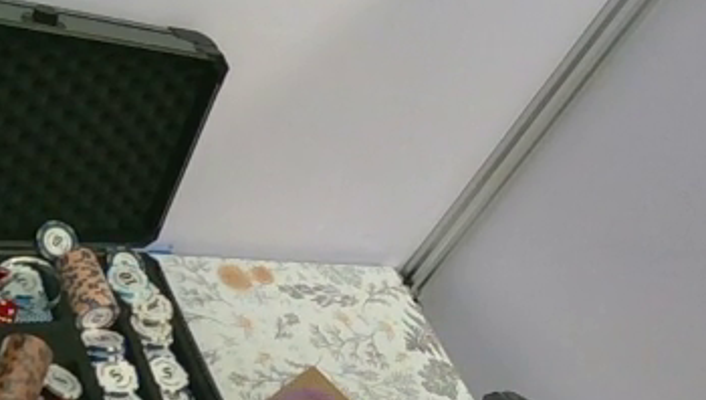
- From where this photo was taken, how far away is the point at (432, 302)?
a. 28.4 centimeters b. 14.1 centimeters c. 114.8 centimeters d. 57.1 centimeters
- c
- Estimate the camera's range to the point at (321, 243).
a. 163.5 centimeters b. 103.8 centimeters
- b
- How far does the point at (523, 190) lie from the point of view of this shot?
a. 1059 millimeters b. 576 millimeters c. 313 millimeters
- a
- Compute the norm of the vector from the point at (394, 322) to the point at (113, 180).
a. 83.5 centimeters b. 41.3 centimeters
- b
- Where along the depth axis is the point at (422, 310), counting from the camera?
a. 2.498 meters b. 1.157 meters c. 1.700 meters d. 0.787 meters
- b
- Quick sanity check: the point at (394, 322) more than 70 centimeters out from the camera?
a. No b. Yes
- b
